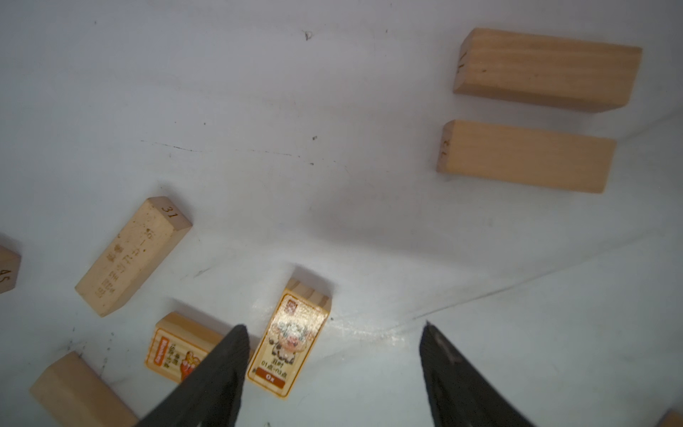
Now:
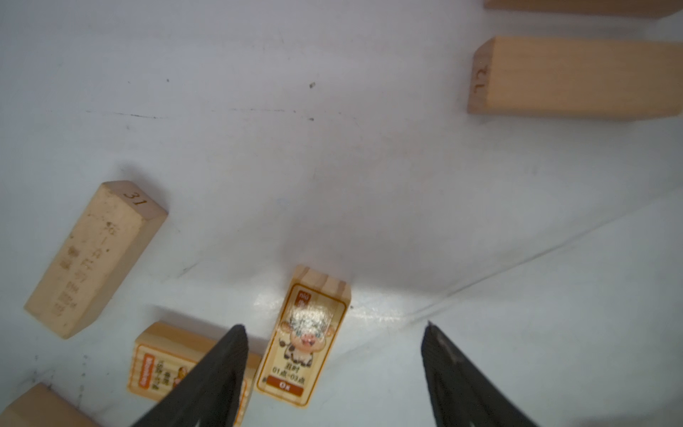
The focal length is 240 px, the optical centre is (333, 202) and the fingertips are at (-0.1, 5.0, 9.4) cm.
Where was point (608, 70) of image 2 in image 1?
[542, 154]
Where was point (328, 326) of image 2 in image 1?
[309, 332]
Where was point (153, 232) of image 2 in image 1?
[179, 239]
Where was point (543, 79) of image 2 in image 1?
[490, 155]
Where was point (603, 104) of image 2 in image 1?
[538, 179]
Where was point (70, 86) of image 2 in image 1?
[130, 121]
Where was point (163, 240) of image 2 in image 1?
[185, 246]
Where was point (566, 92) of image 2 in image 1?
[509, 167]
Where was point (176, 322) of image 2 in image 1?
[188, 314]
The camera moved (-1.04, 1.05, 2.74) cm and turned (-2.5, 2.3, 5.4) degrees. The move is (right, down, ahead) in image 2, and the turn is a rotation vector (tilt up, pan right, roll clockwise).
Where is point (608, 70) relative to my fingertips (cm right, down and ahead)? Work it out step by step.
Same point in image 1: (542, 154)
Lens distortion: small
Corrected for the turn = (542, 154) rotated by (2.5, -2.3, -5.4) degrees = (522, 126)
Disparity in x = 522 − 608 = -86 px
Pixels from centre = 522 − 333 = 189 px
Depth = (focal length × move right − pixels from centre × move ahead) ÷ disparity = (240 × (-1.04) − 189 × 2.74) ÷ (-86) = (-249.6 − 517.86) ÷ (-86) = -767.46 ÷ (-86) = 8.9 cm
Right of the camera ≈ 10.3 cm
Down from the camera ≈ -4.6 cm
From the fingertips = (right, down, depth) − fingertips = (10.3, -4.6, 8.9) − (-0.1, 5.0, 9.4) = (10.4, -9.6, -0.5) cm
Is that point where the fingertips would close? no
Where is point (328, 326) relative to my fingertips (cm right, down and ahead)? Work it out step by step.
Same point in image 1: (309, 332)
Lens distortion: small
Corrected for the turn = (309, 332) rotated by (2.5, -2.3, -5.4) degrees = (312, 321)
Disparity in x = 312 − 328 = -16 px
Pixels from centre = 312 − 333 = -21 px
Depth = (focal length × move right − pixels from centre × move ahead) ÷ disparity = (240 × (-1.04) − (-21) × 2.74) ÷ (-16) = (-249.6 − (-57.54)) ÷ (-16) = -192.06 ÷ (-16) = 12.0 cm
Right of the camera ≈ -0.3 cm
Down from the camera ≈ 5.8 cm
From the fingertips = (right, down, depth) − fingertips = (-0.3, 5.8, 12.0) − (-0.1, 5.0, 9.4) = (-0.2, 0.8, 2.6) cm
Is that point where the fingertips would close? no
